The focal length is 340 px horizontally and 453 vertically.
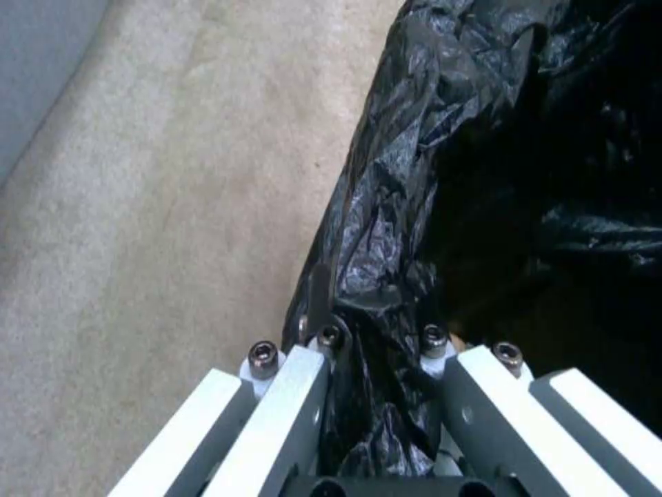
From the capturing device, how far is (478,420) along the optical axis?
80 mm

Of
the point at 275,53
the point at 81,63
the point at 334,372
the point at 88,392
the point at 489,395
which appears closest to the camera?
the point at 489,395

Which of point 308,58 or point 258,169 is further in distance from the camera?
point 308,58

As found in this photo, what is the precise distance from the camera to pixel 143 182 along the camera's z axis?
44.4 cm

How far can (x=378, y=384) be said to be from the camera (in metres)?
0.096

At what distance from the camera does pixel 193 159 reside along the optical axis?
47.2 cm

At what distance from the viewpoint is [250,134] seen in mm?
507

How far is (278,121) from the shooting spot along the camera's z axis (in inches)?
20.78

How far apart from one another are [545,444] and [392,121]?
8.9cm

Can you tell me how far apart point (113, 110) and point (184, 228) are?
169 mm

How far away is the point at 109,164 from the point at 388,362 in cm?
47.5

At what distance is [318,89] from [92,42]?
337 millimetres

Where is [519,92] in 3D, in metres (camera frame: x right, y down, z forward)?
(0.078, -0.050, 0.140)

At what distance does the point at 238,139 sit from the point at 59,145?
223 millimetres

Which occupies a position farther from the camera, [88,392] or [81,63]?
[81,63]

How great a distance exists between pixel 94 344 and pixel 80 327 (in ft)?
0.070

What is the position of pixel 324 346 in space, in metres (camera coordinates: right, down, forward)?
(-0.002, 0.021, 0.099)

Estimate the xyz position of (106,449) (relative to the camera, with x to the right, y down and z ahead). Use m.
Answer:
(-0.232, 0.152, 0.344)

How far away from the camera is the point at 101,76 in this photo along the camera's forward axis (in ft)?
1.557

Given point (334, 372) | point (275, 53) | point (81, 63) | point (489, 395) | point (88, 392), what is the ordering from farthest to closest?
point (275, 53), point (81, 63), point (88, 392), point (334, 372), point (489, 395)

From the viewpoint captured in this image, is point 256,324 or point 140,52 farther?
point 140,52

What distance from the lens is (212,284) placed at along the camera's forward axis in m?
0.423

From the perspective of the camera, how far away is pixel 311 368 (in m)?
0.089
